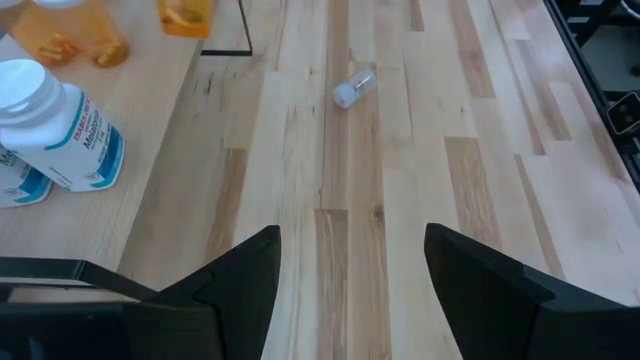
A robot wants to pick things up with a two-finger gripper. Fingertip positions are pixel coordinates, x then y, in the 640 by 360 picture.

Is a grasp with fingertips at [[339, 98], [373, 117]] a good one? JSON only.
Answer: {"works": false, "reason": "finger_hits_object"}

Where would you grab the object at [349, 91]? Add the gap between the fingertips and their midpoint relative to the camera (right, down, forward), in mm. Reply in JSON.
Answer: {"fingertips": [[329, 86], [370, 106]], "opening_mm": 71, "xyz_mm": [38, -128, 474]}

